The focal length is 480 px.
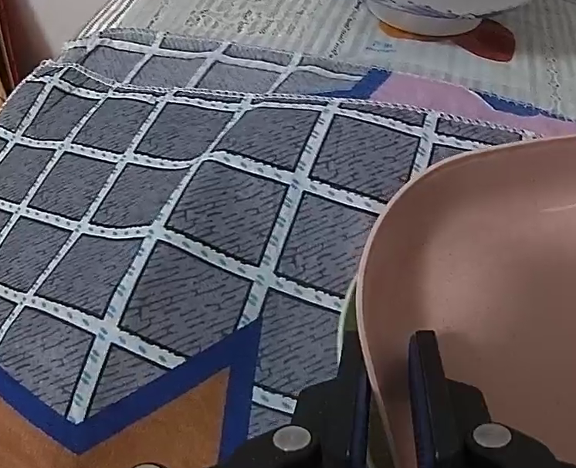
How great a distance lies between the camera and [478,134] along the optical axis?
186 mm

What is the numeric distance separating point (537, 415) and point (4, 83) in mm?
655

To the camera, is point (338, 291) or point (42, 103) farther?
point (42, 103)

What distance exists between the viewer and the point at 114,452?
0.439 ft

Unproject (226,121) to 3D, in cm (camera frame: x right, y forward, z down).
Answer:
(-2.9, 21.2, -5.0)

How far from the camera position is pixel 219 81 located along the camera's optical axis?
23.4 centimetres

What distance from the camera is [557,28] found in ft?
0.844

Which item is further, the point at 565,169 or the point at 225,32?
the point at 225,32

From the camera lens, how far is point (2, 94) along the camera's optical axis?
532 millimetres

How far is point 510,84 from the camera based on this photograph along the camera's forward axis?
225mm

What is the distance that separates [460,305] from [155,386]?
0.102 meters

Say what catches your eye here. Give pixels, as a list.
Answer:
- green plate (350, 307)

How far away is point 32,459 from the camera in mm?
129

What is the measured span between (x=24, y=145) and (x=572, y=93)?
0.299 m

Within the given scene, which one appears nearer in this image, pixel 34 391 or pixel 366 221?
pixel 34 391

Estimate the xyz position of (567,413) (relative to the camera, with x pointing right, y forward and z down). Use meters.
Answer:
(0.082, 0.118, 0.056)

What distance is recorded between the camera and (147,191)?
0.191m

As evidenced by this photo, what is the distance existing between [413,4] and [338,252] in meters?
0.133
